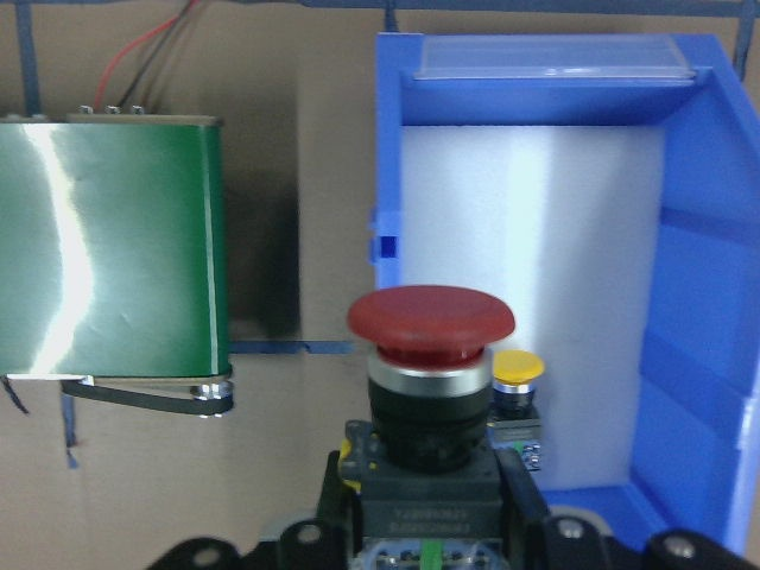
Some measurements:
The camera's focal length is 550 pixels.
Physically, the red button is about 4.1 cm in length.
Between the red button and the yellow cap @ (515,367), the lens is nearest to the red button.
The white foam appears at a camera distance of 36.3 cm.
